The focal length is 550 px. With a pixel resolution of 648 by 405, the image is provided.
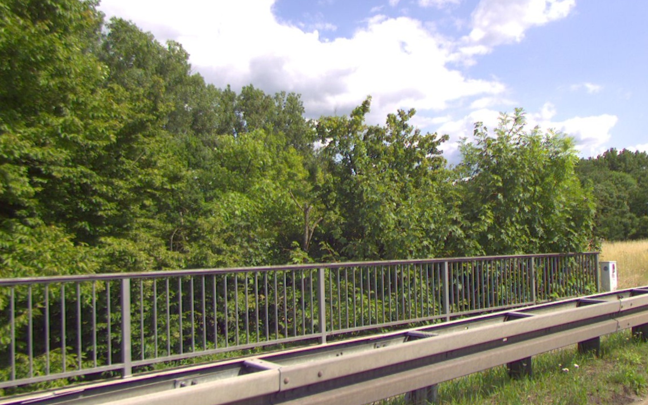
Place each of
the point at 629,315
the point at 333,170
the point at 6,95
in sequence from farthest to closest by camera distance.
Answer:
the point at 333,170
the point at 6,95
the point at 629,315

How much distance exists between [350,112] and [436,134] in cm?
285

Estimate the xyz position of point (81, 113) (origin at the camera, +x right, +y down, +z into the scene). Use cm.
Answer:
(-377, -134, 874)

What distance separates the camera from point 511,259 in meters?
10.6

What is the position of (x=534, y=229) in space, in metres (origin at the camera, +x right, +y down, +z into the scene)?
(4.24, 0.53, 11.07)

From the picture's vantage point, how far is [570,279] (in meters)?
11.2

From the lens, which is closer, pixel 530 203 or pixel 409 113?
pixel 530 203

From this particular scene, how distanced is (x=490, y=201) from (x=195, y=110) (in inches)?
2756

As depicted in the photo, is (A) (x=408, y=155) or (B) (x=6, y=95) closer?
(B) (x=6, y=95)

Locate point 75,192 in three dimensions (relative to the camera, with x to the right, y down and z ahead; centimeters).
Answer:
(-535, -21, 1198)

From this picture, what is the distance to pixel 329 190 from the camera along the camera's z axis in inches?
595

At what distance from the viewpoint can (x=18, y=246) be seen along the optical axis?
7.77 metres

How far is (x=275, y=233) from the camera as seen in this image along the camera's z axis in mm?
16891

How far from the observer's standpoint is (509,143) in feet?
35.1

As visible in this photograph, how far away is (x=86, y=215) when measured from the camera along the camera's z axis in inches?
416

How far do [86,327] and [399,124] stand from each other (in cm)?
1011

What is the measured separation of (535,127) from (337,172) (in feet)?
19.4

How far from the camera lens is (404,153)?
49.3ft

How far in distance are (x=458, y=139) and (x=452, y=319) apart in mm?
3773

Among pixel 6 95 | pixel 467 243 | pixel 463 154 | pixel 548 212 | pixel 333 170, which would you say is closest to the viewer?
pixel 6 95

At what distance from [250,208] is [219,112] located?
6942 cm

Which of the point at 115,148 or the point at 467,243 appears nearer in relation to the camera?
the point at 467,243

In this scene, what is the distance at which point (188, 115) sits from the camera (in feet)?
253
